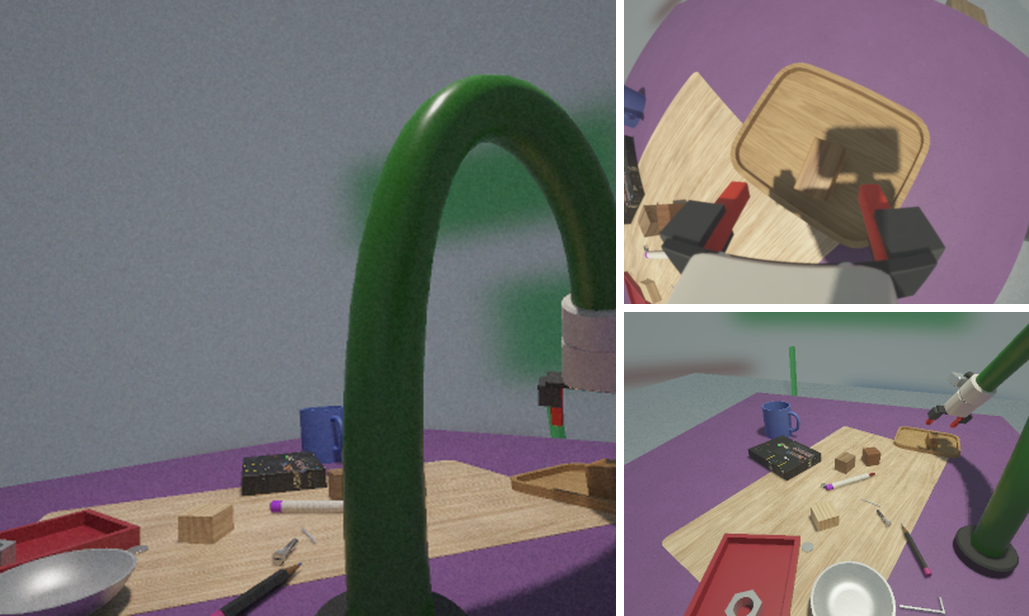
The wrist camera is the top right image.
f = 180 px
- fingertip move to the tray seen at (841,120): right: 0.03 meters / up: 0.02 meters / forward: 0.10 meters
- lateral move to align with the block seen at (648,221): left: 0.24 meters
- gripper lateral delta to the box seen at (626,181): left: 0.37 meters
- side offset from the jaws to the mug seen at (625,104): left: 0.40 meters
- fingertip-to-marker seen at (656,255) distance: 0.32 meters
- the mug seen at (625,104) forward separation from the jaw tips along the gripper's axis: 0.15 meters
- wrist image vertical delta from the gripper axis to the block seen at (648,221): down: 0.10 meters
